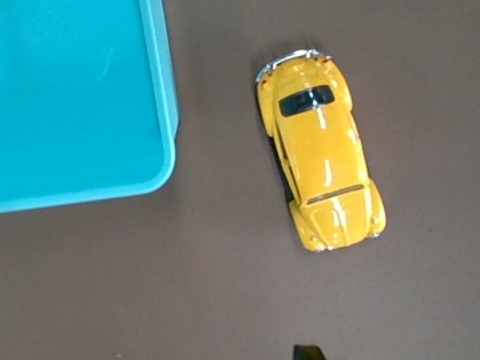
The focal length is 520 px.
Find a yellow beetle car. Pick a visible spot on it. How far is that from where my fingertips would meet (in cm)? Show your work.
Where the fingertips would meet: at (145, 356), depth: about 16.4 cm
Yellow beetle car: at (302, 91), depth: about 27.2 cm
Forward = object depth - fingertip depth = 27.2 - 16.4 = 10.8 cm
Right of the fingertips: about 7.5 cm
Down from the fingertips: about -10.0 cm
Distance = sqrt(forward^2 + right^2 + down^2) = sqrt(10.8^2 + 7.5^2 + (-10.0)^2) = 16.5 cm
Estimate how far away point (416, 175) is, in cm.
29.3
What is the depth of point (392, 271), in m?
0.31
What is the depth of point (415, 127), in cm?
28.7
